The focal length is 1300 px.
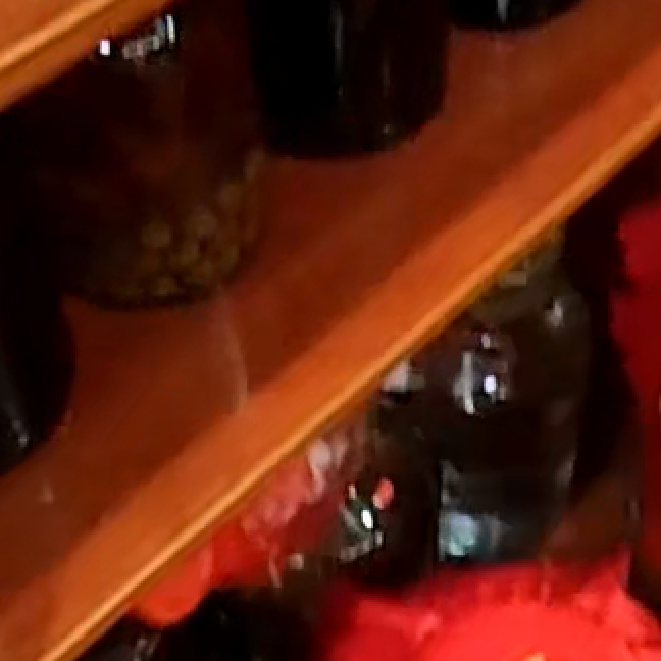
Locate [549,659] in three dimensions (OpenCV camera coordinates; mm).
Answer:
(170, 255, 991)

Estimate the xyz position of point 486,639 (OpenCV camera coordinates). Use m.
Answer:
(0.123, 0.243, 1.008)

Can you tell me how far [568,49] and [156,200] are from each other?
37.6 cm

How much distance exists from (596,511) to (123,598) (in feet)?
2.569

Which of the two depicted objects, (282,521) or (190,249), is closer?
(190,249)

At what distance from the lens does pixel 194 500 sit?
2.550ft

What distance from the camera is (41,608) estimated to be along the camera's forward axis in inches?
28.57

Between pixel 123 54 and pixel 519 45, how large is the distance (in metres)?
0.381

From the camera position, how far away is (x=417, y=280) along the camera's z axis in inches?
35.00

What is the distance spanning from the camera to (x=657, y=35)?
99.1cm

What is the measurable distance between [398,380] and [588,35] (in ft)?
1.194

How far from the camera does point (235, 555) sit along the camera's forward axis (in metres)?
0.934

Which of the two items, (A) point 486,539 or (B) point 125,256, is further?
(A) point 486,539

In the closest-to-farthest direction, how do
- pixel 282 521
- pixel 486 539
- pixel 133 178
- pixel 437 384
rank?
pixel 133 178, pixel 282 521, pixel 437 384, pixel 486 539

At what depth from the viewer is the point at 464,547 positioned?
5.625ft

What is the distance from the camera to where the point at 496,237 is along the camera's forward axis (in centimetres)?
91.6

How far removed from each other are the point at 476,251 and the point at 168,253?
217 mm

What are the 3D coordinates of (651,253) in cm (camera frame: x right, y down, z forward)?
(24.6, -5.8, 99.2)

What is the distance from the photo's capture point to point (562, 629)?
3.286ft

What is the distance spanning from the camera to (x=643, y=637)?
103.8cm

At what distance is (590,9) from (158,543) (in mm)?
549

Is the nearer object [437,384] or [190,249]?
[190,249]

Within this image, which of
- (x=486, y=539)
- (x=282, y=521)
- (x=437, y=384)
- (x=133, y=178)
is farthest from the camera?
(x=486, y=539)
